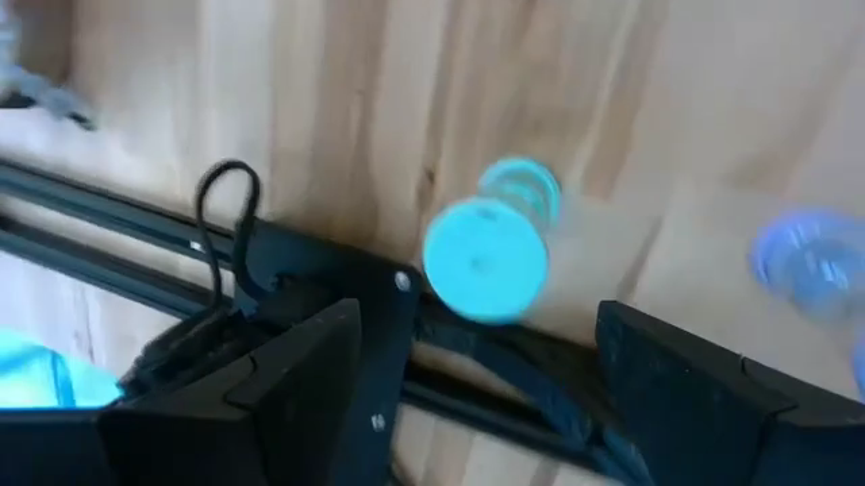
Poking the teal cap at (488, 259) so it drifts away from the black frame rail at (164, 231): right or left side, as the camera sees it?
A) left B) right
A)
Suppose the teal cap at (488, 259) gets packed so it sits right over the black frame rail at (164, 231). In the photo, does the teal cap at (488, 259) move right or left?
A) right B) left
B)
With a depth crop keeping only points closer than some threshold, which of the black frame rail at (164, 231) or the teal cap at (488, 259) could be kept while the other is removed?
A) the teal cap B) the black frame rail
A)
